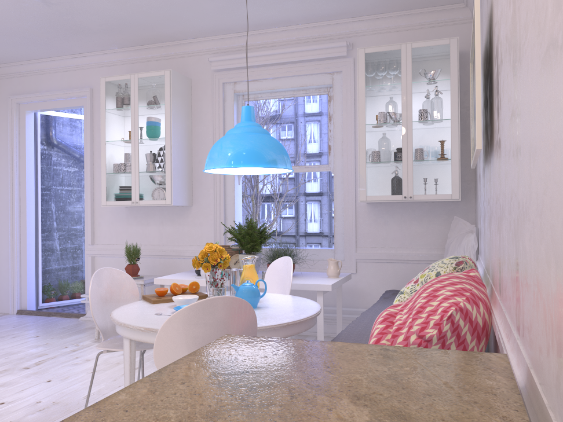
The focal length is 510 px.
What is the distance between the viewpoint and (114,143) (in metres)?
5.15

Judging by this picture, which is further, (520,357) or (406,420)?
(520,357)

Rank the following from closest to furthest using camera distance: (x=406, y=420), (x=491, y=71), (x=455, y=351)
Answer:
(x=406, y=420)
(x=455, y=351)
(x=491, y=71)

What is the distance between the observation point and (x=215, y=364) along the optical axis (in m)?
1.03

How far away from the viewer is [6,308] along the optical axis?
6116 mm

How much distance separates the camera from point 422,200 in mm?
4179

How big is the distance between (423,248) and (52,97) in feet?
14.4

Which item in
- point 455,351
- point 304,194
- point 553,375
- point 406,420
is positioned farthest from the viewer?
point 304,194

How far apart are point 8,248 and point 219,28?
362 centimetres

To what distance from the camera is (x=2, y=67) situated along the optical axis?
19.9 feet

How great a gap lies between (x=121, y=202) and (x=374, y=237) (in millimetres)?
2498

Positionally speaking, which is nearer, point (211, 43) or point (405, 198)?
point (405, 198)

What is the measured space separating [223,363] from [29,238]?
19.1 ft

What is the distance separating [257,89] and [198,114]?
67cm

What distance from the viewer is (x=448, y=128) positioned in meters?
4.11

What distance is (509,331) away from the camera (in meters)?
1.44

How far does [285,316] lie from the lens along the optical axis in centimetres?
256

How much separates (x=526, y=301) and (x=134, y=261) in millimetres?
4314

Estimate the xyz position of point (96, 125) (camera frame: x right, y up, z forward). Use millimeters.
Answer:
(-2043, 940, 5697)

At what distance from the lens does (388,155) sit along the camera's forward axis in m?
4.26

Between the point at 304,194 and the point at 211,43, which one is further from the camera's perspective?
the point at 304,194

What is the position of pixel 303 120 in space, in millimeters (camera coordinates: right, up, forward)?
(215, 897, 5069)

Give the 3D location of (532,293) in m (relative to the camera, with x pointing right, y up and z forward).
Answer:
(0.50, -0.16, 1.01)
